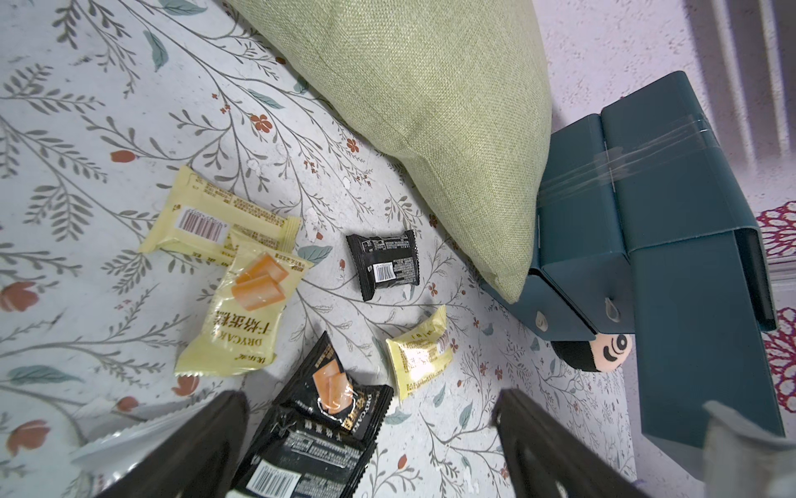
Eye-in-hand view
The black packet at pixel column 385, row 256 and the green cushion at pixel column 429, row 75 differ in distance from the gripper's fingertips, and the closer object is the black packet.
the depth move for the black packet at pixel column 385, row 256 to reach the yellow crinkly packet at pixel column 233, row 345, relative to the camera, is closer
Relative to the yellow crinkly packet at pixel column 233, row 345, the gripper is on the right.
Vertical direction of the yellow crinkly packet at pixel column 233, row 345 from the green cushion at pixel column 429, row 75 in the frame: down
